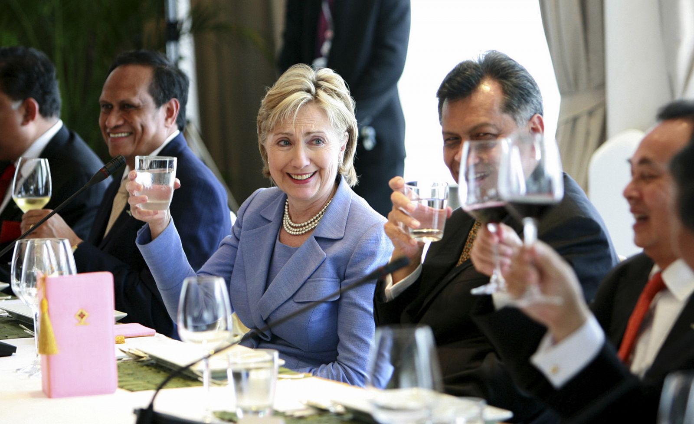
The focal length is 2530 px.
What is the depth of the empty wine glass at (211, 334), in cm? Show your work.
Edges: (192, 277), (210, 415)
Actual size ≈ 19.6 cm
Apparent size = sqrt((210 - 192)^2 + (415 - 277)^2) = 139 px
Distance from the camera = focal length * actual size / apparent size = 2530 * 19.6 / 139 = 356.7 cm
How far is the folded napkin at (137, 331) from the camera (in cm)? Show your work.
Edges: (114, 331), (155, 330)
Actual size ≈ 6.5 cm
Apparent size = sqrt((155 - 114)^2 + (331 - 330)^2) = 41 px
Distance from the camera = focal length * actual size / apparent size = 2530 * 6.5 / 41 = 401.1 cm
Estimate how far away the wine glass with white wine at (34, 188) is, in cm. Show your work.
Edges: (25, 157), (25, 213)
Actual size ≈ 9.8 cm
Apparent size = 213 - 157 = 56 px
Distance from the camera = focal length * actual size / apparent size = 2530 * 9.8 / 56 = 442.8 cm
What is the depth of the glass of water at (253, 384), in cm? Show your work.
Edges: (253, 350), (253, 416)
Actual size ≈ 9.1 cm
Apparent size = 416 - 350 = 66 px
Distance from the camera = focal length * actual size / apparent size = 2530 * 9.1 / 66 = 348.8 cm
